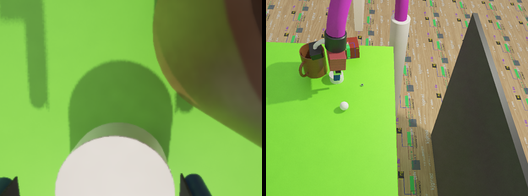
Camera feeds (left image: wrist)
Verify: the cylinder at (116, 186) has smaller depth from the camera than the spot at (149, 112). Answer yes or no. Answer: Yes.
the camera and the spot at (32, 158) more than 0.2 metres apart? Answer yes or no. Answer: No.
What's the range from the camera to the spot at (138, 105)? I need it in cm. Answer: Estimated at 13.3 centimetres.
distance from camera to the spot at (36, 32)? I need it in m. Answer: 0.130 metres.
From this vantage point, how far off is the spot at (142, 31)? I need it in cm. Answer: The spot at (142, 31) sits about 13.0 centimetres away.
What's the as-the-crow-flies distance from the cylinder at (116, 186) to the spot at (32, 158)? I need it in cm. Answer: That's roughly 5.4 centimetres.
